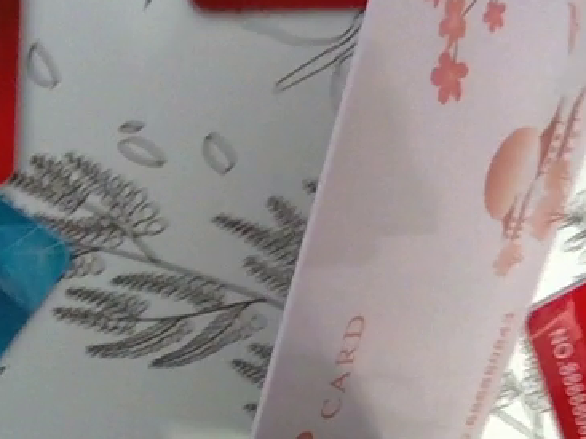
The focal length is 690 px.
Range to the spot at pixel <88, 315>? around 3.8 inches
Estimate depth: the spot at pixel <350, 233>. around 3.1 inches
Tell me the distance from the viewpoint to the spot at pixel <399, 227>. around 3.3 inches
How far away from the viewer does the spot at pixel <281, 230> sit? around 3.9 inches
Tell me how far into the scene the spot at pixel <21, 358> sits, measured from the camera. around 3.7 inches
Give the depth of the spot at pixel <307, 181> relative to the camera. around 3.9 inches
